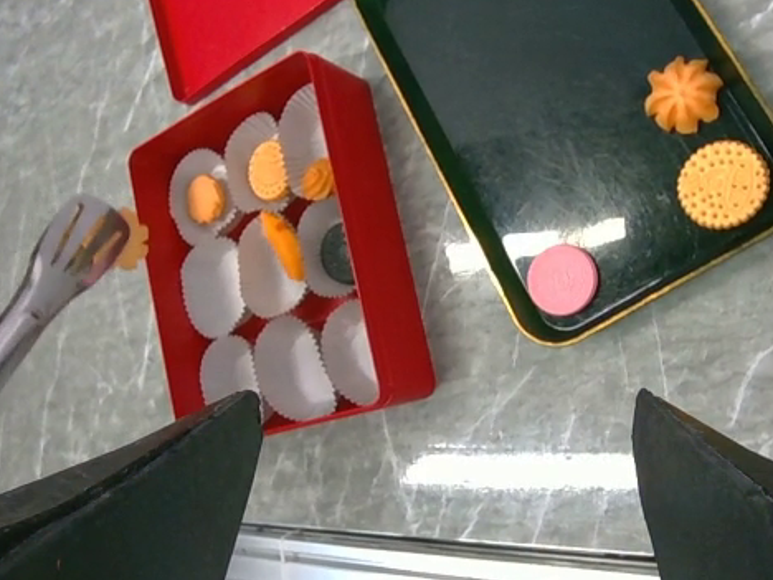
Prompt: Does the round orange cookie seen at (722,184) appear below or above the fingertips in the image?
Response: The round orange cookie seen at (722,184) appears above the fingertips in the image.

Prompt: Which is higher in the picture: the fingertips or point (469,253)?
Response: Point (469,253) is higher in the picture.

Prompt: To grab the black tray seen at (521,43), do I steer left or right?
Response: Relative to the end effector, the black tray falls on the right.

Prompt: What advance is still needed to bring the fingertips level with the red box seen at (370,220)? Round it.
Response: Along the gripper's pointing direction, the red box seen at (370,220) lies ahead of the fingertips by 26 cm.

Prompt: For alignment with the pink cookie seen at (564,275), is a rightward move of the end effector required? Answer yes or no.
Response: Yes

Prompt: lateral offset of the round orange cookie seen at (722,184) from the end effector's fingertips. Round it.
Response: With respect to the gripper tips, the lateral displacement of the round orange cookie seen at (722,184) is 15 cm to the right.

